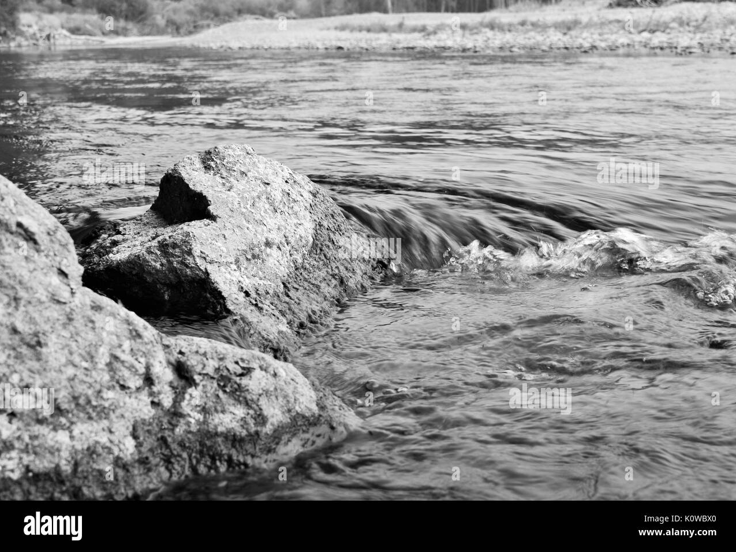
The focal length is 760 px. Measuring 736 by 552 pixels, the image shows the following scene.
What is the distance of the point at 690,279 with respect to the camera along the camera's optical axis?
18.8 feet

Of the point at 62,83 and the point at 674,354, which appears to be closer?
the point at 674,354

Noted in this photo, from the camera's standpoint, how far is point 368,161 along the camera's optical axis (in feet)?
32.5

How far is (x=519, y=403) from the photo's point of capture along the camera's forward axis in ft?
12.9

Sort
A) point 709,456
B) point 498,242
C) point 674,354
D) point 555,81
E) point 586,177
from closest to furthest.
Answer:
point 709,456 → point 674,354 → point 498,242 → point 586,177 → point 555,81

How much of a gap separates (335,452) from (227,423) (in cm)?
54

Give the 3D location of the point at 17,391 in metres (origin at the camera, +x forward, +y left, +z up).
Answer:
(2.81, 1.29, -0.43)

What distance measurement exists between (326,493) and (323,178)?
598 centimetres

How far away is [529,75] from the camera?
20.9m

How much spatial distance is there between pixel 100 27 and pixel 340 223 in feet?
223

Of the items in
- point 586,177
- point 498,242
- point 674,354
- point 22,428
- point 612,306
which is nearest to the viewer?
point 22,428

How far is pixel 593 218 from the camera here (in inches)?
294

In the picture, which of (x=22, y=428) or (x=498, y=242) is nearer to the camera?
(x=22, y=428)

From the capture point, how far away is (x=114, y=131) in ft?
40.2

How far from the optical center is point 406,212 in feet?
23.6

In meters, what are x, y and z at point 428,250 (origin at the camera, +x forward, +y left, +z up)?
(6.66, -0.53, 0.23)

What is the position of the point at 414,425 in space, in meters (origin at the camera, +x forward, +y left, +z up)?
(3.73, -0.23, -0.73)

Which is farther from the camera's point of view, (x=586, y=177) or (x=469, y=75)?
(x=469, y=75)

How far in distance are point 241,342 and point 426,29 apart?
46755 millimetres

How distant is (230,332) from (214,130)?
8.67 meters

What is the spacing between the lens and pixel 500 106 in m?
15.3

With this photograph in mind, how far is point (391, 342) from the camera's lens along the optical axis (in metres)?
4.76
